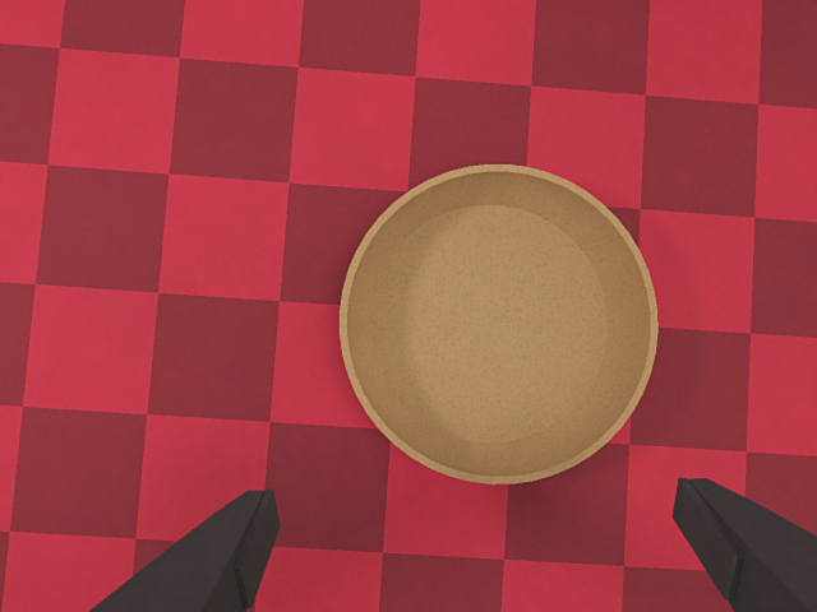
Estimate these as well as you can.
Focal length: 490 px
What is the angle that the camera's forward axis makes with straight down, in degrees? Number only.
3

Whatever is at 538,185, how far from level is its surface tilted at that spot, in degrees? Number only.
75

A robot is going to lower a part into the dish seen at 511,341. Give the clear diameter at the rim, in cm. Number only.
11.4

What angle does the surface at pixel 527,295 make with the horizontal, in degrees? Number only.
0

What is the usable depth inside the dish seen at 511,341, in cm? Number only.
2.0

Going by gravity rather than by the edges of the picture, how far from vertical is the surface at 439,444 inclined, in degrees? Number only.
28

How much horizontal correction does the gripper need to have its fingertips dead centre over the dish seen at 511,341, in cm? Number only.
5.3

